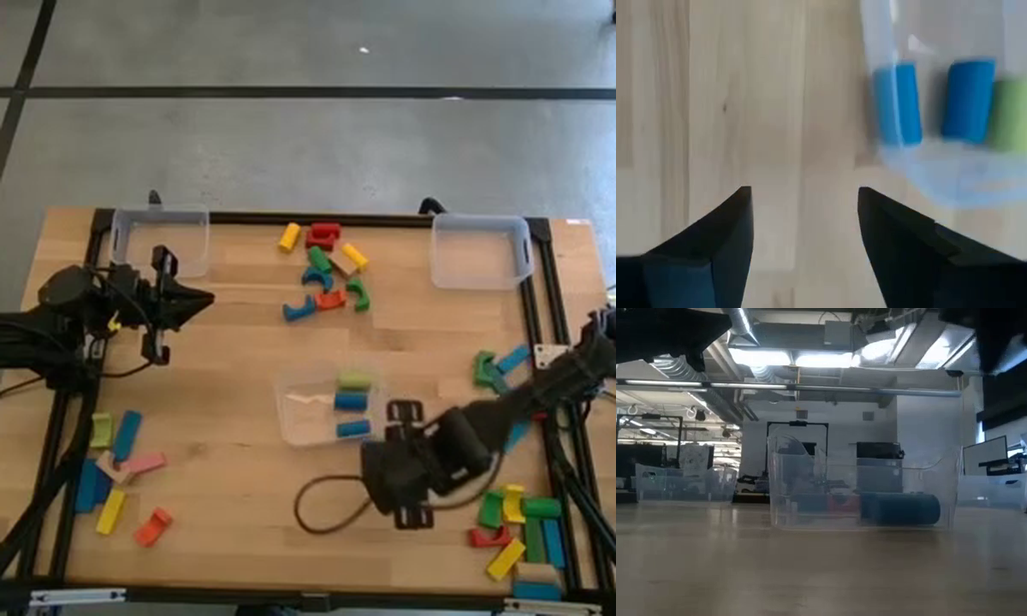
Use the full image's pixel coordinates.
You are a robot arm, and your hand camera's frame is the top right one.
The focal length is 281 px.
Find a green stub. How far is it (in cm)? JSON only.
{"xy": [1014, 115], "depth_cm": 21.5}
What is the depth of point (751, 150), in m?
0.237
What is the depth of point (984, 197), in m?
0.249
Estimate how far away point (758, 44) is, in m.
0.227
